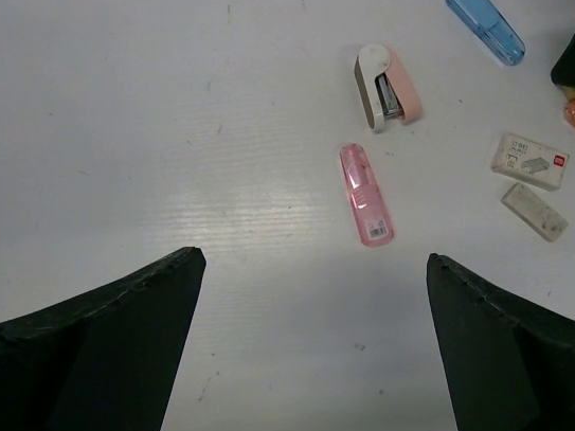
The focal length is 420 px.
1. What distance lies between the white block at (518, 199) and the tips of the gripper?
252 millimetres
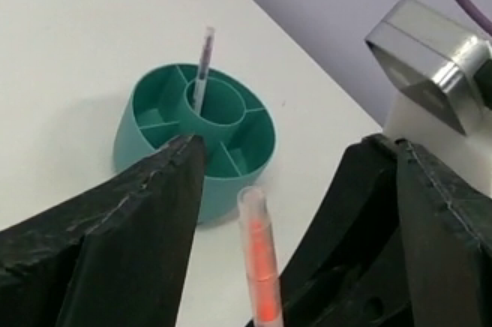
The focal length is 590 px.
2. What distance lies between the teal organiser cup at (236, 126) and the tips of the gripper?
412 millimetres
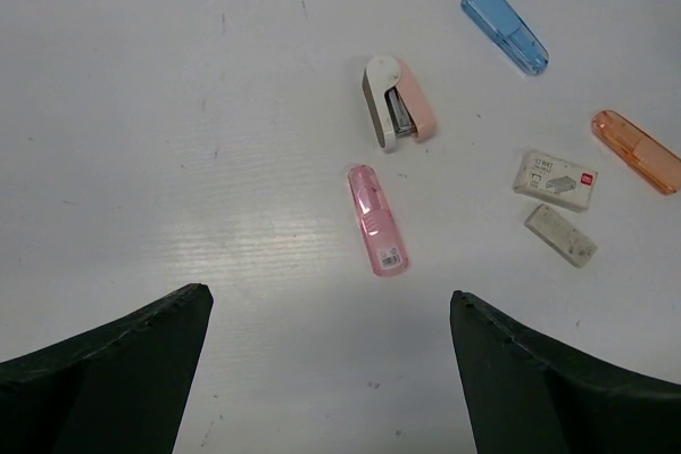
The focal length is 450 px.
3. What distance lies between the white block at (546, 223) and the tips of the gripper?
248 millimetres
